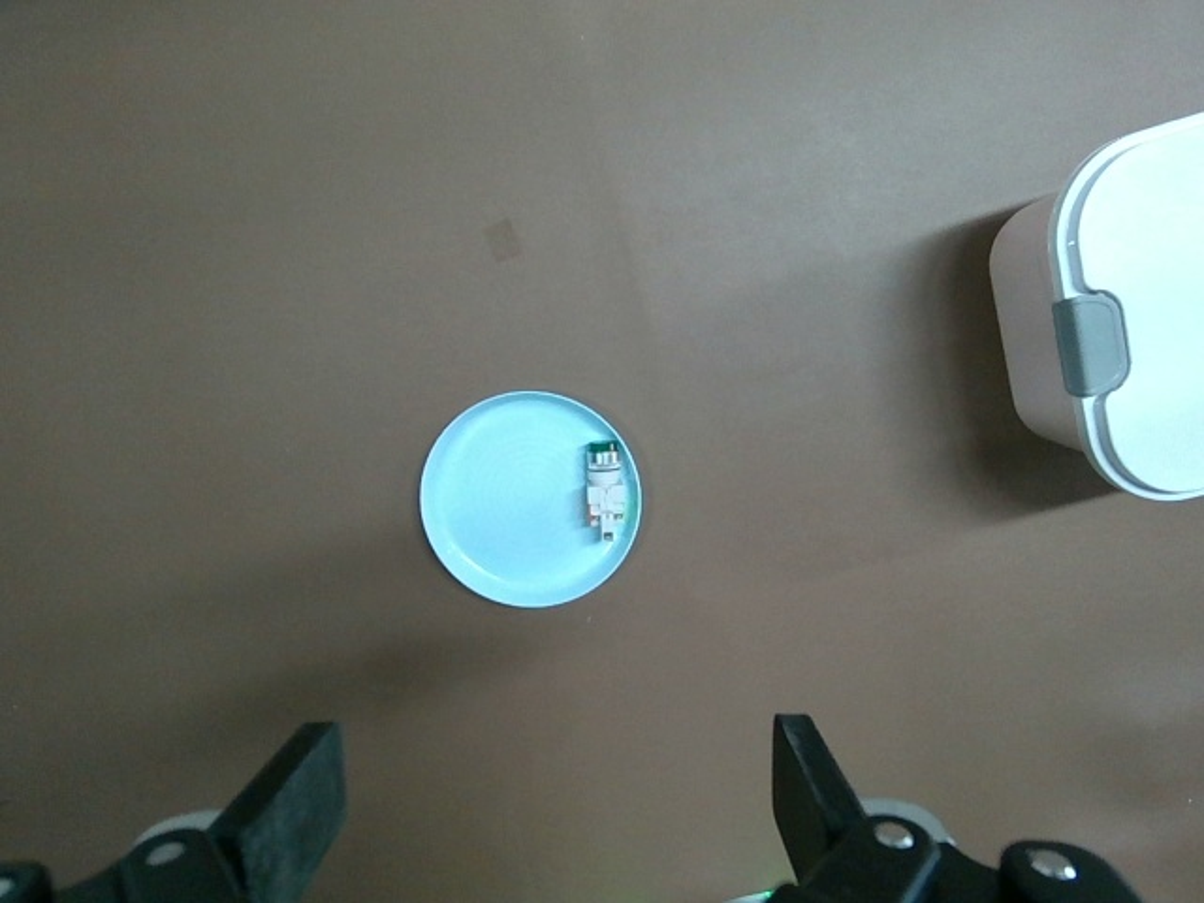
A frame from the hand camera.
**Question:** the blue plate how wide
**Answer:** Approximately 18.5 centimetres

